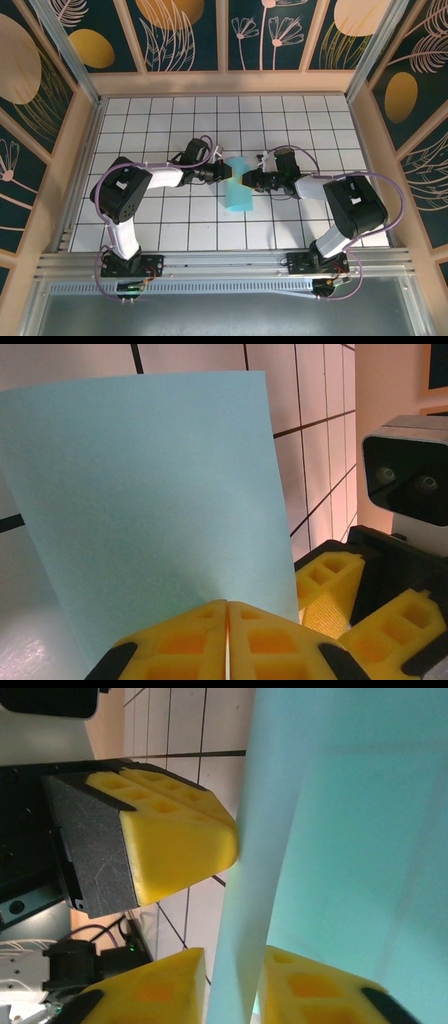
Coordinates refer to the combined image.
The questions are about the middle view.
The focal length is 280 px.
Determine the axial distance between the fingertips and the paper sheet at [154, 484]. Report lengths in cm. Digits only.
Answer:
1.3
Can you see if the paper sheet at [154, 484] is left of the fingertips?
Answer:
yes
